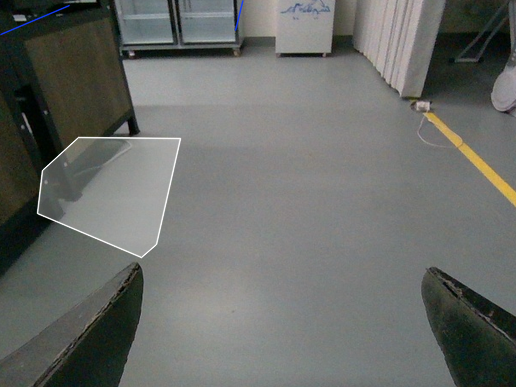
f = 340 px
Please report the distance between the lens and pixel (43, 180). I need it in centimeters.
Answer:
About 114.8cm
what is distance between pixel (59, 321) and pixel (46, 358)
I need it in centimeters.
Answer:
About 1.1cm
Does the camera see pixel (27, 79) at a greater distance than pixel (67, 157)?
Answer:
No
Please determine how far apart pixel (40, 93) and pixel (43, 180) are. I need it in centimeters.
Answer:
About 29.0cm
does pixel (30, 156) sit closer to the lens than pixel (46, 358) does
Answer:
No
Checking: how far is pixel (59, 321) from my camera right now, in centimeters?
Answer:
About 7.2cm
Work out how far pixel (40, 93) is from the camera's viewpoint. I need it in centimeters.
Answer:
About 112.2cm
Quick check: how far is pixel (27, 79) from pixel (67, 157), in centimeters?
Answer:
About 29.1cm
